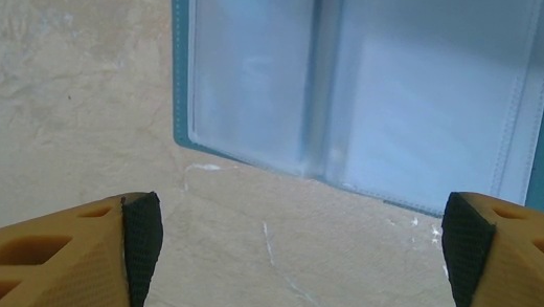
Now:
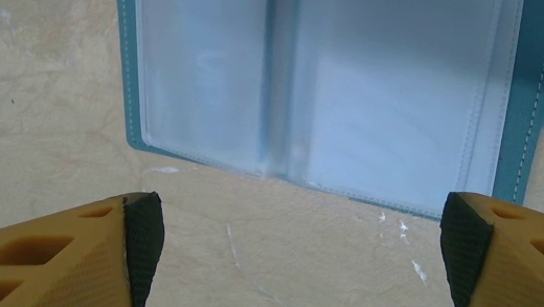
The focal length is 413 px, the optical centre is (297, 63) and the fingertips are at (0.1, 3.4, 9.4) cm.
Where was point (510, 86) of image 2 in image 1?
out of view
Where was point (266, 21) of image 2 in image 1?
[311, 30]
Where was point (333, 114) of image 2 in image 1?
[371, 119]
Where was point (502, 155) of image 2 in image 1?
[536, 165]
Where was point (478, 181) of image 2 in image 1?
[511, 190]
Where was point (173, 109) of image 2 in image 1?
[219, 109]
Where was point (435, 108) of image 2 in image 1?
[471, 117]
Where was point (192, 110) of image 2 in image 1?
[237, 111]
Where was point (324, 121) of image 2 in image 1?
[363, 125]
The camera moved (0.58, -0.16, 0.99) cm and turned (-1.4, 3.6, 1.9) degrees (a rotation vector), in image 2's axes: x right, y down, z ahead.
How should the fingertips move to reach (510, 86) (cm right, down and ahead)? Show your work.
Same point in image 1: out of view, so can't triangulate
Depth by eye ≈ 12.8 cm
Right of the camera = (x − centre x) × depth / focal length = (510 − 297) × 12.8 / 413 = 6.6 cm
Down from the camera = (y − centre y) × depth / focal length = (86 − 63) × 12.8 / 413 = 0.7 cm
Offset = (right, down, depth) − fingertips = (6.6, 0.7, 12.8) − (0.1, 3.4, 9.4) = (6.5, -2.7, 3.4) cm
If I closed now, would that point be between the fingertips? no
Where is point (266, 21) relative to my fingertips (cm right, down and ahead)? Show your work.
Same point in image 1: (311, 30)
Lens distortion: small
Without the rotation = (311, 30) rotated by (1.4, -3.6, -1.9) degrees = (284, 20)
Disparity in x = 284 − 266 = 18 px
Pixels from centre = 284 − 297 = -13 px
Depth = (focal length × move right − pixels from centre × move ahead) / disparity = (413 × 0.58 − (-13) × 0.99) / 18 = (239.54 − (-12.87)) / 18 = 252.41 / 18 = 14.0 cm
Right of the camera = (x − centre x) × depth / focal length = (266 − 297) × 14.0 / 413 = -1.1 cm
Down from the camera = (y − centre y) × depth / focal length = (21 − 63) × 14.0 / 413 = -1.4 cm
Offset = (right, down, depth) − fingertips = (-1.1, -1.4, 14.0) − (0.1, 3.4, 9.4) = (-1.2, -4.8, 4.6) cm
If I closed now, would that point be between the fingertips? no
